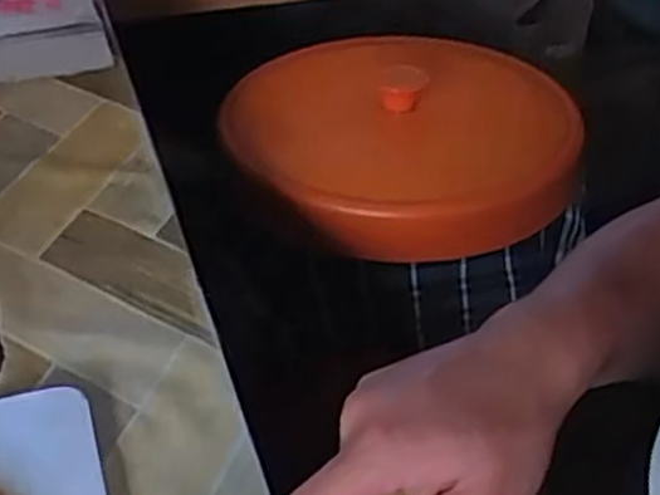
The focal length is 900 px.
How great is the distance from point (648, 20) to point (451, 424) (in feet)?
4.859

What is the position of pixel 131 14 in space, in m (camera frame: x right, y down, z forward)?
(-0.200, -0.235, 0.905)

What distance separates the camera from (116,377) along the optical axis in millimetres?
461

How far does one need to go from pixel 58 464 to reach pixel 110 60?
0.384 meters

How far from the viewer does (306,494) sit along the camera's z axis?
0.317m

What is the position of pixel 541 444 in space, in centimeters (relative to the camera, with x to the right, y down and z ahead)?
(7.7, 7.2, 32.6)

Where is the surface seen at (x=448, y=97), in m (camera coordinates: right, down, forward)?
(0.106, -0.135, 0.804)

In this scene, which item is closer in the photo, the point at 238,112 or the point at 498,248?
the point at 498,248

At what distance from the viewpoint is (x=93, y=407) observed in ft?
1.457

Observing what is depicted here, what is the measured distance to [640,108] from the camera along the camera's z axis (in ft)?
5.107

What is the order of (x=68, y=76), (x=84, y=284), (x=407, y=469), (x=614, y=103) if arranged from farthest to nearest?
(x=614, y=103)
(x=68, y=76)
(x=84, y=284)
(x=407, y=469)

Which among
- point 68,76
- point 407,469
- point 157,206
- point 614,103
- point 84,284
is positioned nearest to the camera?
point 407,469

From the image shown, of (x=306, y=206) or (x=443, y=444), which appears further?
(x=306, y=206)

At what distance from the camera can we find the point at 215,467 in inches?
16.28

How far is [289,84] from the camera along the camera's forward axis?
861 millimetres

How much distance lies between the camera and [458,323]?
73.2 cm

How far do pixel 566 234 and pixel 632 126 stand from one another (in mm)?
853

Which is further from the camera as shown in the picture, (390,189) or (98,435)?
(390,189)

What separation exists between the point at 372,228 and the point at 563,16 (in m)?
0.771

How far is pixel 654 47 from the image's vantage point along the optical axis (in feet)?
5.252

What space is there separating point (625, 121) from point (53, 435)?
1337mm

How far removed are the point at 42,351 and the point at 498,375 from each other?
10.19 inches

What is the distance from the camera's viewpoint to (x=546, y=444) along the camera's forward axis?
1.075 ft
